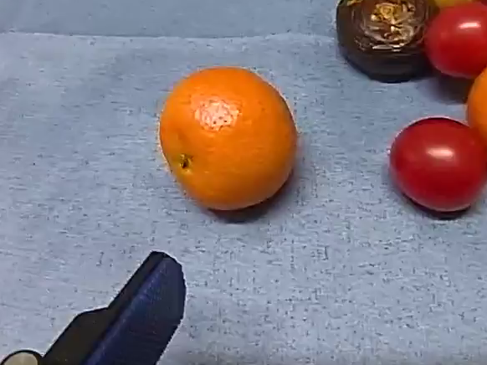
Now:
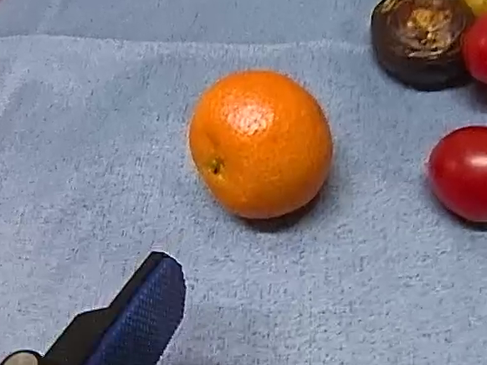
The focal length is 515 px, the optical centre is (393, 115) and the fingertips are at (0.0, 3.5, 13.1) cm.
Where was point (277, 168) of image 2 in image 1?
[242, 162]
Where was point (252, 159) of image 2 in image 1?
[218, 154]
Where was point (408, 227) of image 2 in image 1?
[371, 216]
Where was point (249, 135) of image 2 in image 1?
[215, 131]
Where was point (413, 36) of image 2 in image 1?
[377, 29]
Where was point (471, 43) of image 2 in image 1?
[433, 35]
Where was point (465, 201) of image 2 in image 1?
[426, 191]
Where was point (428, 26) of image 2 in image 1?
[391, 19]
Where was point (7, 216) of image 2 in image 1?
out of view
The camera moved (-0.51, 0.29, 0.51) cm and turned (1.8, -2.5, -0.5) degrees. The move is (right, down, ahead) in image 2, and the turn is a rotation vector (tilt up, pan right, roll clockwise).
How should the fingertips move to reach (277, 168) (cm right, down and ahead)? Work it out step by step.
Match in image 1: (242, 162)
Lens distortion: too large to triangulate
Depth by eye: about 14.0 cm
Right of the camera = (x - centre x) * depth / focal length = (277 - 393) * 14.0 / 515 = -3.2 cm
Down from the camera = (y - centre y) * depth / focal length = (168 - 115) * 14.0 / 515 = 1.4 cm
From the fingertips = (right, down, depth) - fingertips = (-3.2, 1.4, 14.0) - (0.0, 3.5, 13.1) = (-3.2, -2.1, 0.9) cm
Between the fingers? maybe
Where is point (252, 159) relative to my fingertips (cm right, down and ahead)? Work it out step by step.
Match in image 1: (218, 154)
Lens distortion: too large to triangulate
Depth by eye: about 13.8 cm
Right of the camera = (x - centre x) * depth / focal length = (252 - 393) * 13.8 / 515 = -3.8 cm
Down from the camera = (y - centre y) * depth / focal length = (159 - 115) * 13.8 / 515 = 1.2 cm
From the fingertips = (right, down, depth) - fingertips = (-3.8, 1.2, 13.8) - (0.0, 3.5, 13.1) = (-3.8, -2.3, 0.7) cm
Between the fingers? no
